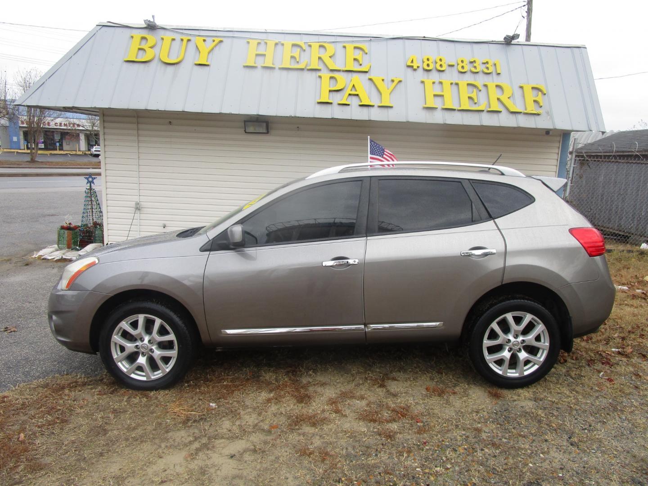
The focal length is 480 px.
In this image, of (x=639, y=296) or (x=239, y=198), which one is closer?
(x=639, y=296)

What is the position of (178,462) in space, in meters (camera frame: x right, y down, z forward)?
(-0.89, 1.35, 2.94)

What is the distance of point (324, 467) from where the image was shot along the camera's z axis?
113 inches

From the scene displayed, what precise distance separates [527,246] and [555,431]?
1.33m

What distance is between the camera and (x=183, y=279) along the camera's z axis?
3668 millimetres

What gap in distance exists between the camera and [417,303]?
3721 millimetres

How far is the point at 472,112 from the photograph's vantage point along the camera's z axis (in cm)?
752

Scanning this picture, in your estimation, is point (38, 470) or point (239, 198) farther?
point (239, 198)

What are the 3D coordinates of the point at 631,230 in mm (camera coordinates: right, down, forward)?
(6265, -252, 9766)

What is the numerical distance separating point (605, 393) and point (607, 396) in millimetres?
39

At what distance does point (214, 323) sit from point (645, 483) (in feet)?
9.73

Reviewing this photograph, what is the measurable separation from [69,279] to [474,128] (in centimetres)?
669

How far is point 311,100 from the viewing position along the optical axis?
24.7ft

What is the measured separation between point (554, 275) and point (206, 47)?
6493mm

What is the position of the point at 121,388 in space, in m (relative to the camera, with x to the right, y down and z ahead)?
(-1.63, 1.17, 3.85)

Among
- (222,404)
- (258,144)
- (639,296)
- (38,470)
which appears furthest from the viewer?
(258,144)

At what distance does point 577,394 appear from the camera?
3.76 meters

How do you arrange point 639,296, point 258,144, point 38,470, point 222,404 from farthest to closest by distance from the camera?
point 258,144 > point 639,296 > point 222,404 > point 38,470

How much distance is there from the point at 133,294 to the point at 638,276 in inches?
284

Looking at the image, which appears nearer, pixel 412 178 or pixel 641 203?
pixel 412 178

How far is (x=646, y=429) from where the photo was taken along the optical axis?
3.28 metres

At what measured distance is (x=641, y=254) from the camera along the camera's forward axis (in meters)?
8.59

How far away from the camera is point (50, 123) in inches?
1873
